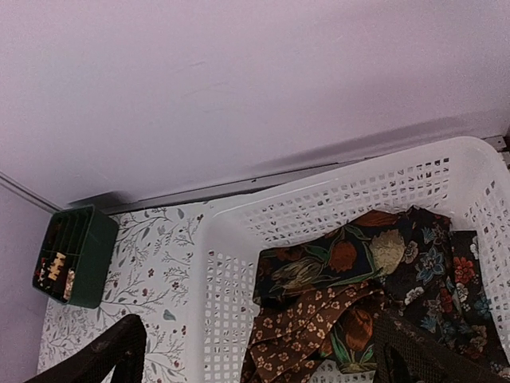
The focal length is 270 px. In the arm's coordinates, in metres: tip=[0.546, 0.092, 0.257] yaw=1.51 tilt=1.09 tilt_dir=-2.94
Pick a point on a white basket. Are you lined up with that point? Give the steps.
White basket: at (456, 177)
Where the gripper would land, going straight down: (347, 334)
Error right in the image ≈ 0.153 m
Error up in the image ≈ 0.132 m
Image right, in the arm's axes = (cos(yaw), sin(yaw)) = (cos(1.51), sin(1.51)) = (0.061, 0.998)
Image up, in the arm's axes = (-sin(yaw), cos(yaw)) = (-0.998, 0.061)
Move = error right × image right + error up × image up = 0.153 × (0.061, 0.998) + 0.132 × (-0.998, 0.061) = (-0.122, 0.161) m
Target = tip + move = (0.546, 0.092) + (-0.122, 0.161) = (0.424, 0.253) m
Distance to move = √((-0.122)² + 0.161²) = 0.202 m
Lined up (within 0.02 m)? 0.202 ≥ 0.02, so no
